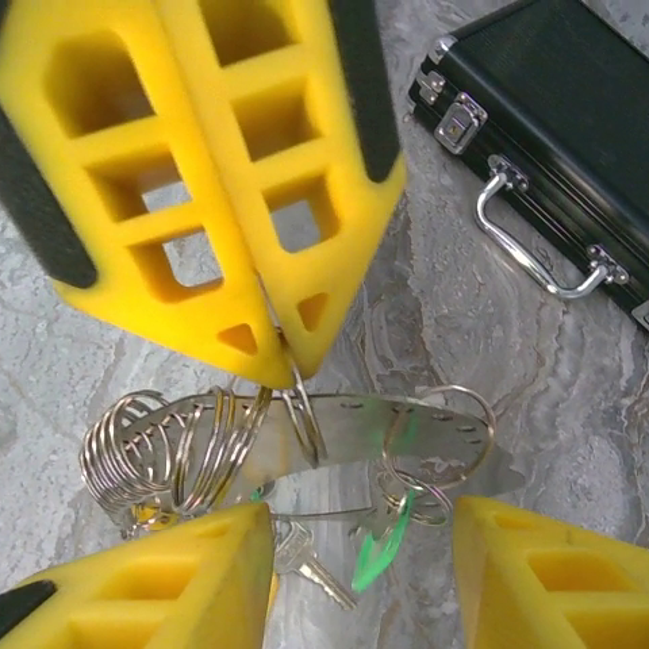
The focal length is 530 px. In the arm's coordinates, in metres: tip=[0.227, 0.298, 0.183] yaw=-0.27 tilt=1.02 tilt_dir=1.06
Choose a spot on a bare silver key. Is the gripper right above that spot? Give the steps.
Bare silver key: at (294, 553)
Going straight down, the gripper lands at: (229, 592)
Offset right in the picture ~ 0.029 m
Offset up in the picture ~ 0.016 m
Picture right, in the arm's axes = (cos(yaw), sin(yaw)) = (cos(-0.27), sin(-0.27)) = (0.964, -0.267)
Picture up, in the arm's axes = (-sin(yaw), cos(yaw)) = (0.267, 0.964)
Move = offset right * picture right + offset up * picture up = 0.029 * (0.964, -0.267) + 0.016 * (0.267, 0.964) = (0.032, 0.008) m
Target = tip + move = (0.227, 0.298) + (0.032, 0.008) = (0.259, 0.306) m
Length of the move = sqrt(0.032**2 + 0.008**2) = 0.033 m
Lined up (within 0.02 m)? 0.033 >= 0.02, so no
